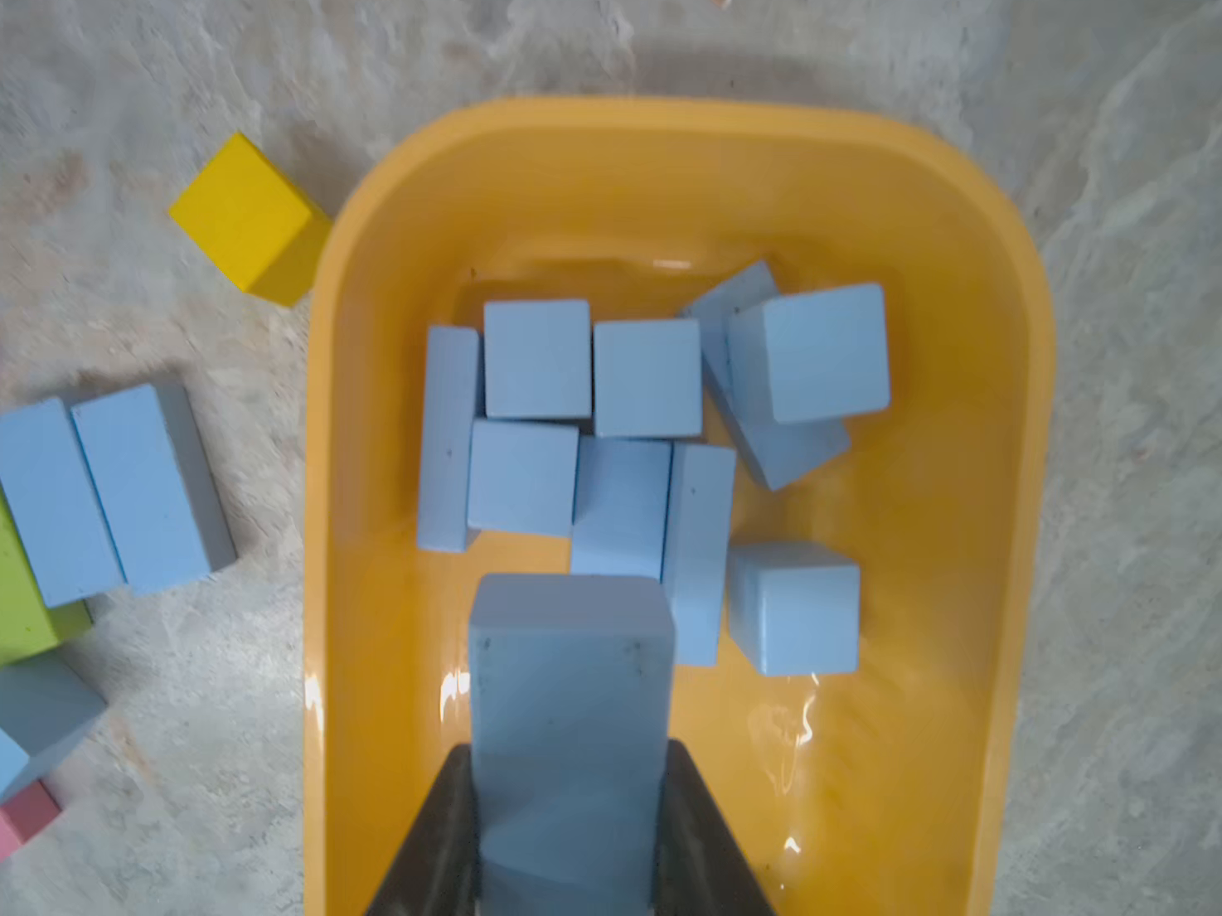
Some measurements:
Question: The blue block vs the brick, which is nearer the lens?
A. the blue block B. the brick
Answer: B.

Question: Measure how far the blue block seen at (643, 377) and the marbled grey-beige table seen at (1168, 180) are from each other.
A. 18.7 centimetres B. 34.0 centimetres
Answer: A.

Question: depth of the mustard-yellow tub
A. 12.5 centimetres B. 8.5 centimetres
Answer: A.

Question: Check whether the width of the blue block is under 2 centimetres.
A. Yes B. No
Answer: B.

